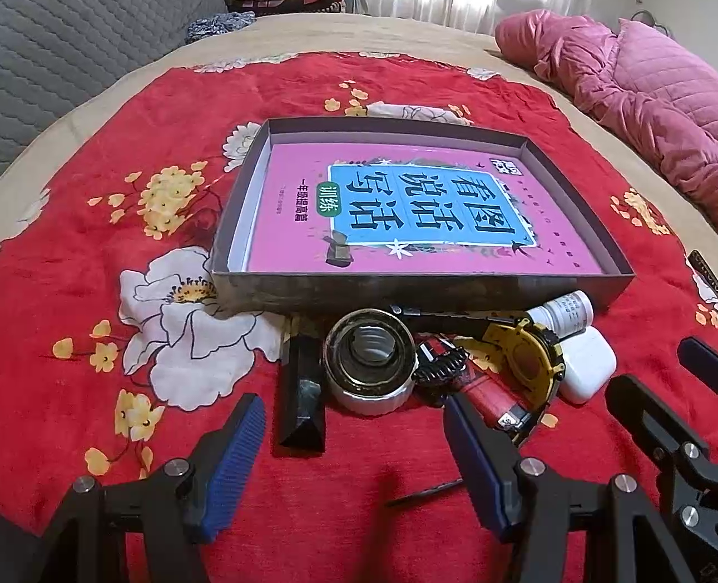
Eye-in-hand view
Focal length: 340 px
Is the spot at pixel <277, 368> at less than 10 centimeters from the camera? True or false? False
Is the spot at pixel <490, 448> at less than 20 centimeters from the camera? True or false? True
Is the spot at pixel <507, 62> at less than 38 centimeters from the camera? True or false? False
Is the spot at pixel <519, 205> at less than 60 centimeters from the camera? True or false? True
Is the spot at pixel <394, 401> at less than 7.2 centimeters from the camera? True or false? False
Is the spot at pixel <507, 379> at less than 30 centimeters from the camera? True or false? True
